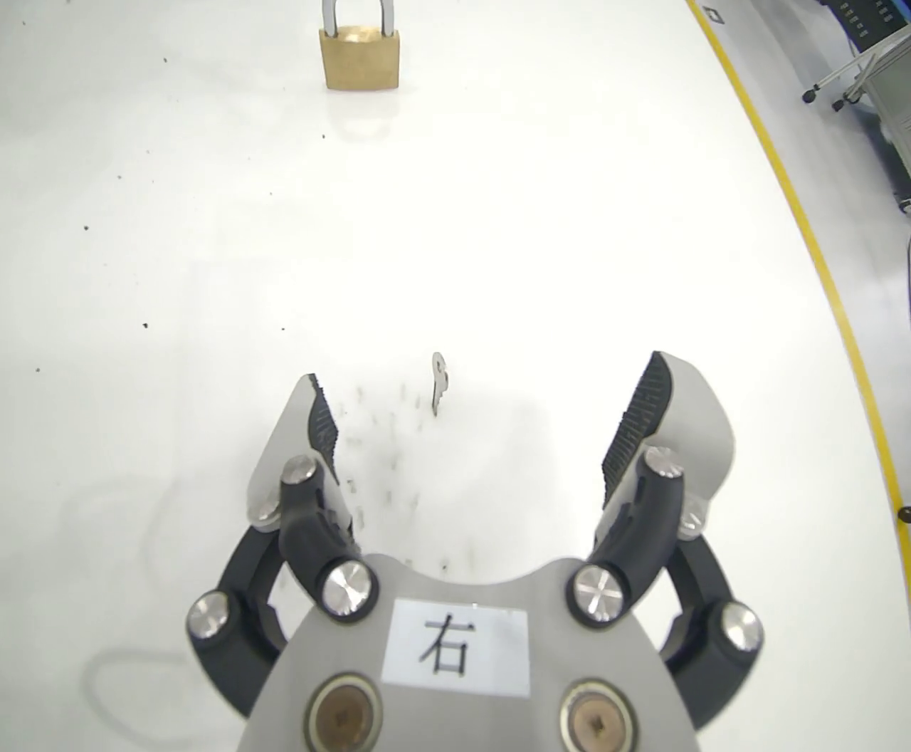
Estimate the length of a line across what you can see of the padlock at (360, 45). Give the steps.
True size ≈ 4.6 cm
Endpoints: (320, 45), (399, 45)
Size in the image = 399 − 320 = 79 px
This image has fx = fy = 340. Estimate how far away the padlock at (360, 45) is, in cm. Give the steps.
Depth = focal length × true size ÷ size in the image = 340 × 4.6 ÷ 79 = 19.8 cm
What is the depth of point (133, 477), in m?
0.142
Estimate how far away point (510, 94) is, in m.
0.234
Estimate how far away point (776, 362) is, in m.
0.234
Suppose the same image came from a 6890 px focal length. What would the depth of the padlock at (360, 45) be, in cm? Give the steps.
Depth = focal length × true size ÷ size in the image = 6890 × 4.6 ÷ 79 = 401.2 cm
